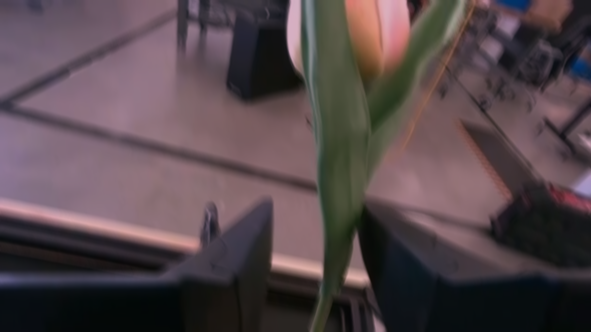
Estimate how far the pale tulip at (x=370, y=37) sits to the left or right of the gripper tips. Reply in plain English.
Roughly 1.0 cm right for the pale tulip at (x=370, y=37).

